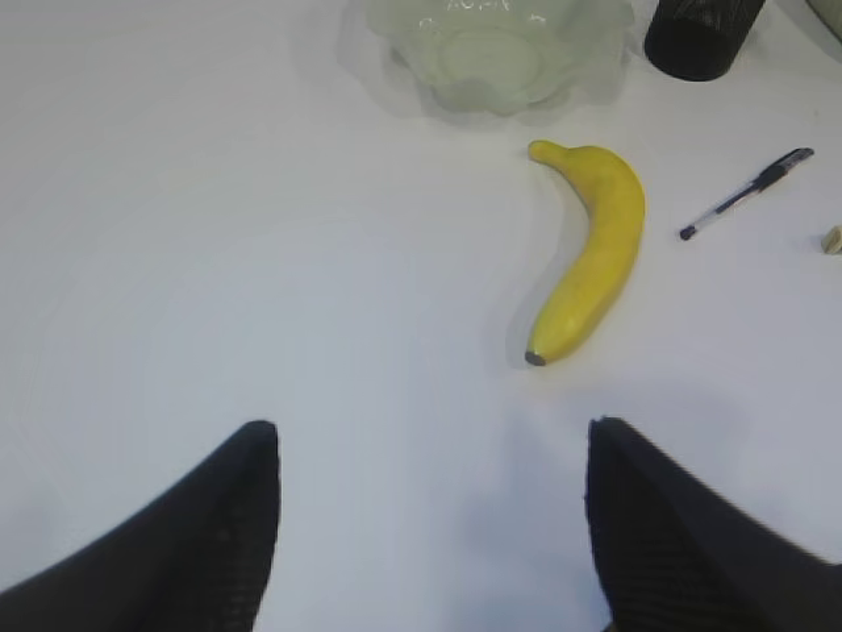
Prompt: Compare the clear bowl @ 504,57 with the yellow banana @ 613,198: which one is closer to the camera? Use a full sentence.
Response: Checking the clear bowl @ 504,57 against the yellow banana @ 613,198, the one with less depth is the yellow banana.

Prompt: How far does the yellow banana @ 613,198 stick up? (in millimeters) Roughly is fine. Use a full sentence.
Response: In this pose, the height of the yellow banana @ 613,198 is 39mm.

